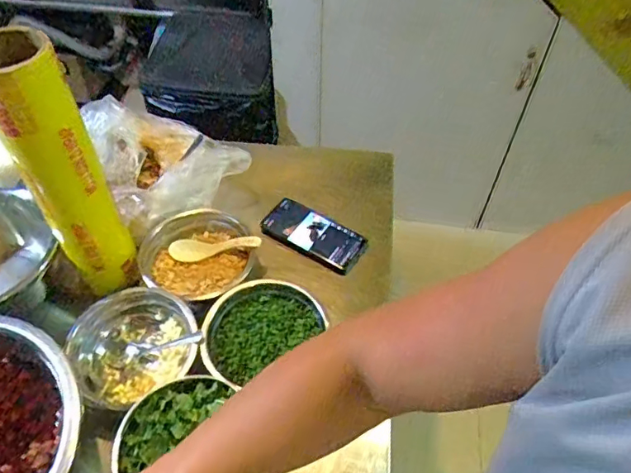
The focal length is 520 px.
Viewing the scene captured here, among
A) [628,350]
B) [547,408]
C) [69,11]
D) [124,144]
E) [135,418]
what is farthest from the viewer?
[69,11]

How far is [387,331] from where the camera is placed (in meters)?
0.382

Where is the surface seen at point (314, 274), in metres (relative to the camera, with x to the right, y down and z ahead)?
(-0.002, 0.057, 0.790)

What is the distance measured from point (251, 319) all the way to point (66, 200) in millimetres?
270

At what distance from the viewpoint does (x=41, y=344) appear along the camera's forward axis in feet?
1.976

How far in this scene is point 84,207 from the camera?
24.89 inches

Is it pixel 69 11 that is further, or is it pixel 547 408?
pixel 69 11

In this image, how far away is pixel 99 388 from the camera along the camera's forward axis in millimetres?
663

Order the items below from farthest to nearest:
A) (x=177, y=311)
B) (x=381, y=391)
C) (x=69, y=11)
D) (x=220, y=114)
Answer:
1. (x=69, y=11)
2. (x=220, y=114)
3. (x=177, y=311)
4. (x=381, y=391)

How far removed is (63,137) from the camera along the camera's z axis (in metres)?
0.552

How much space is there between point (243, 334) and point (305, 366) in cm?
28.7

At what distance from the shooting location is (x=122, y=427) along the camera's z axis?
0.566 meters

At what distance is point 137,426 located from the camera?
0.567 m

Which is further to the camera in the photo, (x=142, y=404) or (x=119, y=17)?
(x=119, y=17)

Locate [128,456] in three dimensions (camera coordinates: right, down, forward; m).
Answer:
(-0.198, 0.233, 0.550)

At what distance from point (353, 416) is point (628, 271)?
0.246 meters

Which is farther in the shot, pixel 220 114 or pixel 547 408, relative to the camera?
pixel 220 114

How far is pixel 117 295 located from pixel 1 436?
200 millimetres

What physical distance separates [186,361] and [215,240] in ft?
0.711

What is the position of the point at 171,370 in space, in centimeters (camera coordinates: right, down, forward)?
(-18.5, 17.1, 66.8)

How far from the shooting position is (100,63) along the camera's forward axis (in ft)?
7.970

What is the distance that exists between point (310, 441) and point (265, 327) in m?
0.271

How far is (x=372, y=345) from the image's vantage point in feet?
1.279
